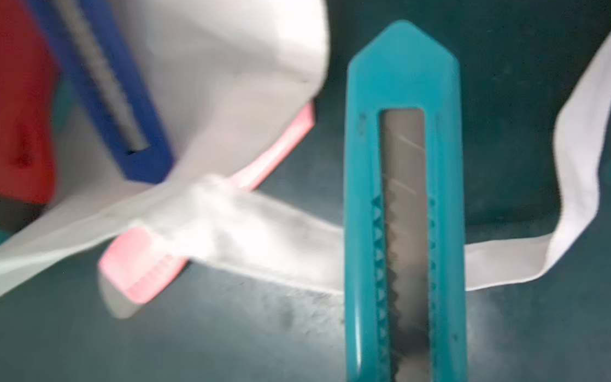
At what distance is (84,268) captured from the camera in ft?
0.85

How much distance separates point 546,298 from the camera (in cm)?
16.8

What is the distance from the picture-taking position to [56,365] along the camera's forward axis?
0.28 m

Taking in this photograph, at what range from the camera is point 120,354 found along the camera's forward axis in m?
0.26

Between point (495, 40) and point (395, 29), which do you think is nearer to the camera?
point (395, 29)

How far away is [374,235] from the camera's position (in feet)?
0.27

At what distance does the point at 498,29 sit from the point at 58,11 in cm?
18.2

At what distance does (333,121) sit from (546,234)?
121 mm

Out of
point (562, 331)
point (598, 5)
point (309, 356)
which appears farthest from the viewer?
point (309, 356)

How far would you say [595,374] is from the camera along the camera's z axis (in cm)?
16.6

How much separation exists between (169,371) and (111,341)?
1.57 inches

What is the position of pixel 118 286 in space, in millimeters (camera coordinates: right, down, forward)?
(-100, 50, 235)

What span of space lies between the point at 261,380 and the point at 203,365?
3.8cm

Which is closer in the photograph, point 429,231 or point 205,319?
point 429,231

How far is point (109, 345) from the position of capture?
10.40 inches

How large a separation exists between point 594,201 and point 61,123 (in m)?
0.26

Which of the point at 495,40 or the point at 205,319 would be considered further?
the point at 205,319

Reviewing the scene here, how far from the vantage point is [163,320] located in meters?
0.25

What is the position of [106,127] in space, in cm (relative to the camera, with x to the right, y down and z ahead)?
(-8.0, -2.4, 18.1)

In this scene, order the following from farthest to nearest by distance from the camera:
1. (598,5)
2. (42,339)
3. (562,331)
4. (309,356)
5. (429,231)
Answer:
(42,339) → (309,356) → (562,331) → (598,5) → (429,231)

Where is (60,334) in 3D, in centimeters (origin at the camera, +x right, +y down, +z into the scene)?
(-14.9, 8.6, 27.4)

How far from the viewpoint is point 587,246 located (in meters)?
0.16

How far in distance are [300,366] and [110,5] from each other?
0.20m
